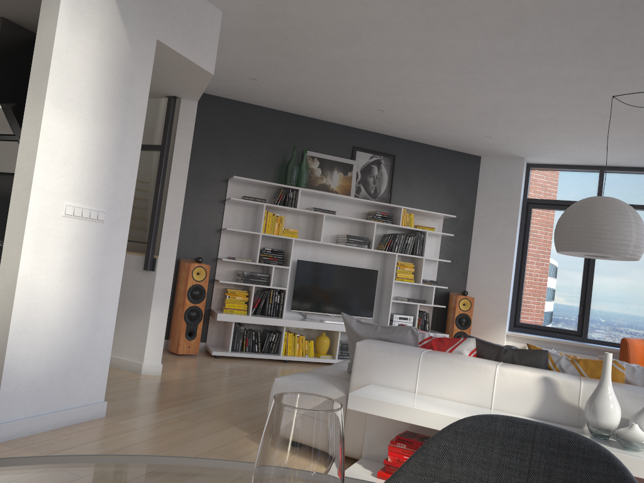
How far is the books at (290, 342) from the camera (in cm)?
660.3
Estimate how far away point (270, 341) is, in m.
6.508
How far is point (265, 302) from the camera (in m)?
6.608
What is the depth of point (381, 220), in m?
7.158
